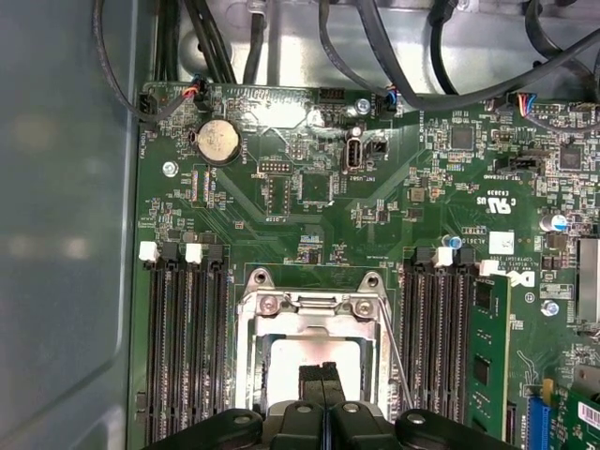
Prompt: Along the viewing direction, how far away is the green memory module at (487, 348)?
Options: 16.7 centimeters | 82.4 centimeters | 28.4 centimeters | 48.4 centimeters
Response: 16.7 centimeters

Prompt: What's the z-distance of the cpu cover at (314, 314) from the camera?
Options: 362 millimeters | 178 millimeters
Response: 178 millimeters

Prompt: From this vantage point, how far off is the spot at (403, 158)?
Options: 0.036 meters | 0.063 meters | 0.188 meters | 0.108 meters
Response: 0.188 meters

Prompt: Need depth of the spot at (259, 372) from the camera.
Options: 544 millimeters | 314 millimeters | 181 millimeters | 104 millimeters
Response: 181 millimeters

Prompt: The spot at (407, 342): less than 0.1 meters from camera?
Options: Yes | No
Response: No

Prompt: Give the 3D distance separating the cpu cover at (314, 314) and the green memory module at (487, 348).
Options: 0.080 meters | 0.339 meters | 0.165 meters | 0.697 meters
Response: 0.080 meters

